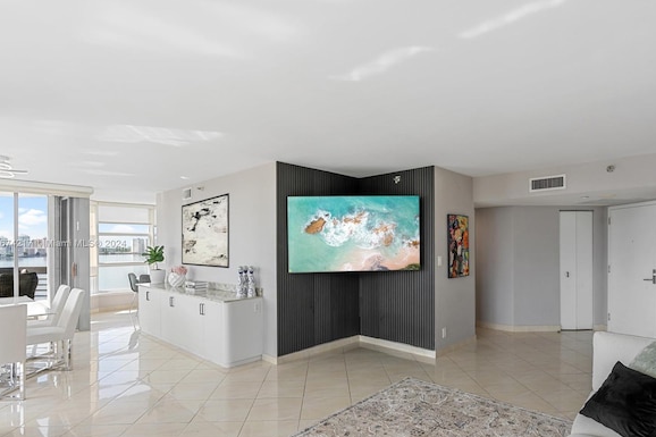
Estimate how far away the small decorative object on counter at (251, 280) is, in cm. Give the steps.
Edge pixels: (249, 266), (251, 297)
Actual span ~ 39.0 cm
Span in the image = sqrt((251 - 249)**2 + (297 - 266)**2) = 31 px
Focal length ~ 370 px
Distance = focal length * actual span / span in the image = 370 * 39.0 / 31 = 465.5 cm
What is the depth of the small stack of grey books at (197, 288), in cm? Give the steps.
Edge pixels: (184, 286), (207, 288)
Actual span ~ 31.6 cm
Span in the image = sqrt((207 - 184)**2 + (288 - 286)**2) = 23 px
Distance = focal length * actual span / span in the image = 370 * 31.6 / 23 = 508.3 cm
